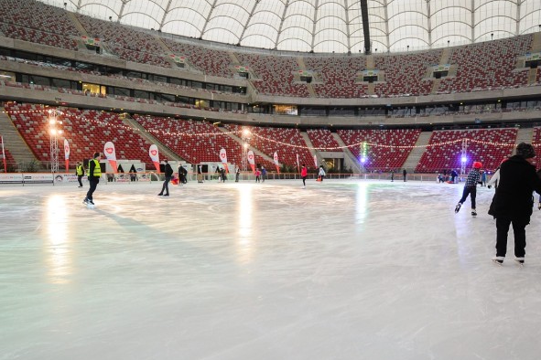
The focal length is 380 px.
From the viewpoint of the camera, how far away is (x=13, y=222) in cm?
841

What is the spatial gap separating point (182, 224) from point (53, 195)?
35.4 ft

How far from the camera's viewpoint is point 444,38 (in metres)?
55.1

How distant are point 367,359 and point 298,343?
49cm

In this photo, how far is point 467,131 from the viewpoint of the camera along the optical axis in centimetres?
4870

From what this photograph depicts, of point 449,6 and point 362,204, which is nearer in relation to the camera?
point 362,204

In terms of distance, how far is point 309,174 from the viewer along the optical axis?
42.7 m

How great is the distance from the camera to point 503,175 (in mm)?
5378

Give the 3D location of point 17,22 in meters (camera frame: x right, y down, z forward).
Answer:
(-26.23, -16.28, 40.17)

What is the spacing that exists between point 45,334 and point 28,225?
636 centimetres

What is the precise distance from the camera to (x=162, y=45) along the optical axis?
5122 centimetres

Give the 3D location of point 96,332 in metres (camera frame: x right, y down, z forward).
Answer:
(-1.32, 1.16, 2.80)

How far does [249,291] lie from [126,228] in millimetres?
4812

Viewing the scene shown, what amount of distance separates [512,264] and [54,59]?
46488 millimetres

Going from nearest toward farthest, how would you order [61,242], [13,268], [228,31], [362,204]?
[13,268] → [61,242] → [362,204] → [228,31]

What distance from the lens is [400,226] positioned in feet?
28.5

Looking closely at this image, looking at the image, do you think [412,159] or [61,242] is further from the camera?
[412,159]

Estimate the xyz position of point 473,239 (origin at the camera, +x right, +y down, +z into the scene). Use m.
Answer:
(3.73, 1.12, 7.15)

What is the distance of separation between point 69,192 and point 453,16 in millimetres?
50273

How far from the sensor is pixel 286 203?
1401 centimetres

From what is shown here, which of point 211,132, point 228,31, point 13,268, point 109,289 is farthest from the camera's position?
point 228,31

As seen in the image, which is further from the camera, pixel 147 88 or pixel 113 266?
pixel 147 88

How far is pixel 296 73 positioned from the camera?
5776cm
